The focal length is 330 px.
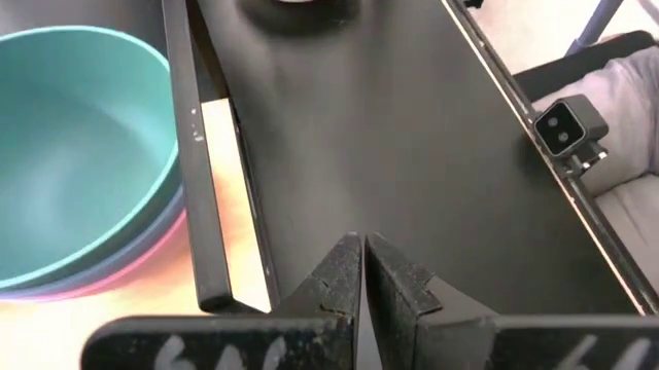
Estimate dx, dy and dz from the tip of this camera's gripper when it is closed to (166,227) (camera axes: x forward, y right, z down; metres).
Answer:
(0.065, -0.097, 0.002)

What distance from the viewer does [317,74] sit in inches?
14.77

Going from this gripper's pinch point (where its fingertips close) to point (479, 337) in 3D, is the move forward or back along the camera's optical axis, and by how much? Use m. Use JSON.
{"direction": "back", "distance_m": 0.071}

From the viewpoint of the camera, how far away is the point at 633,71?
528 mm

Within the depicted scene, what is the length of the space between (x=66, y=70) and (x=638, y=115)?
0.71m

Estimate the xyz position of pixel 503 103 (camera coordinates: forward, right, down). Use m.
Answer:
(0.368, 0.190, -0.095)

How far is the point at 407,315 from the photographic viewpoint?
0.06 m

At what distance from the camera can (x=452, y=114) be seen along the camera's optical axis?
1.181ft

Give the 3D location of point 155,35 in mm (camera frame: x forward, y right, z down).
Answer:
(390, -208, -181)

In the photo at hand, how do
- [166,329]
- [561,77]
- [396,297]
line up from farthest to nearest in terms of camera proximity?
[561,77] > [396,297] > [166,329]

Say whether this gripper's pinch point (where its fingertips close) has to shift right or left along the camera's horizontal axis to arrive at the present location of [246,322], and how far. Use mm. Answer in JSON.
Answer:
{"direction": "left", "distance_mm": 19}

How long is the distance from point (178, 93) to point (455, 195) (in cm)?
26.3

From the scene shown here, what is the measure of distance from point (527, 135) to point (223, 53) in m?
0.35

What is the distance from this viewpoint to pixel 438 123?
1.165ft

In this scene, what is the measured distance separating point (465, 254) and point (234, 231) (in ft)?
0.66

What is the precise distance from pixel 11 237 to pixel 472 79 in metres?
0.42

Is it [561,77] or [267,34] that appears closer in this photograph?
[267,34]

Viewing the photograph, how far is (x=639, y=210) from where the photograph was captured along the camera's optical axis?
1.616ft

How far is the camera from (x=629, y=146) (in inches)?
20.24

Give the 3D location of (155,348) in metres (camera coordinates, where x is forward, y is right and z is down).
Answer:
(0.035, -0.019, 0.017)

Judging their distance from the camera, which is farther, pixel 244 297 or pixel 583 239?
pixel 583 239

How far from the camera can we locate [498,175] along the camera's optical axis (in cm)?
33.2

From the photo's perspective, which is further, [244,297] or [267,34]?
[267,34]

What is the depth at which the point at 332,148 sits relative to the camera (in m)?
0.34

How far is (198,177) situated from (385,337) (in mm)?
87

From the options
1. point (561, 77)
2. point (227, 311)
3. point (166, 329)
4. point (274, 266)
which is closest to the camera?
point (166, 329)

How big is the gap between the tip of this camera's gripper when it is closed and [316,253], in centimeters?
19.0
